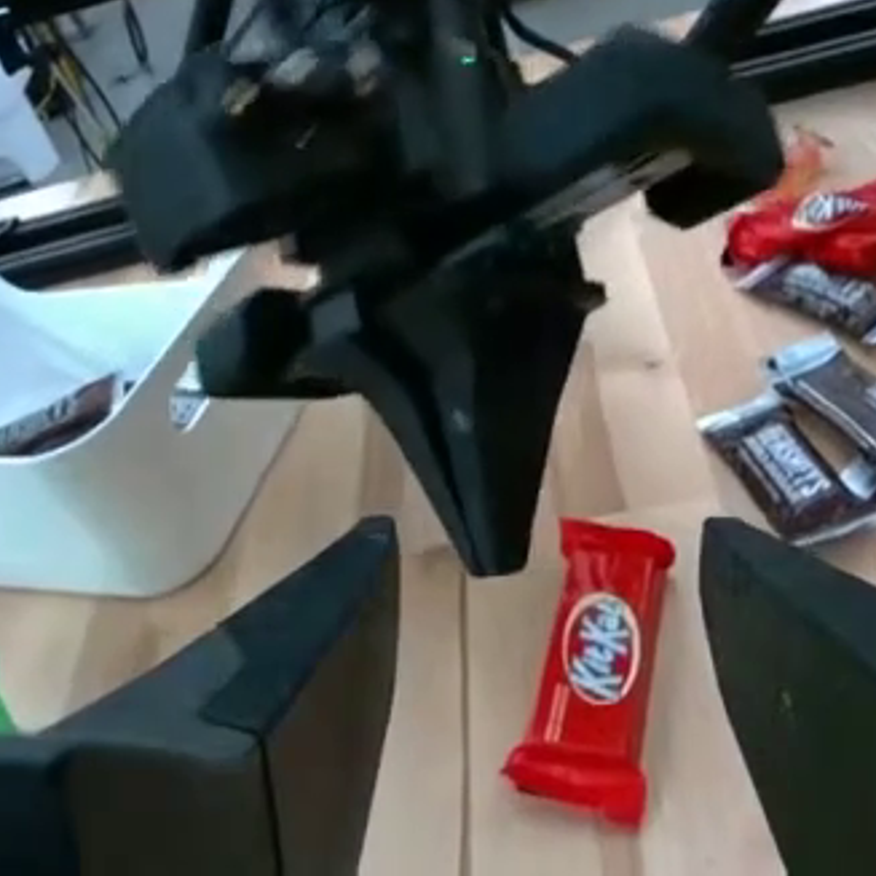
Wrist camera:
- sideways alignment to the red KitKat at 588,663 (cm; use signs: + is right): 2.1
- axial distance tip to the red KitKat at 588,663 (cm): 10.7
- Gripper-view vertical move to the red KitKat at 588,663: down
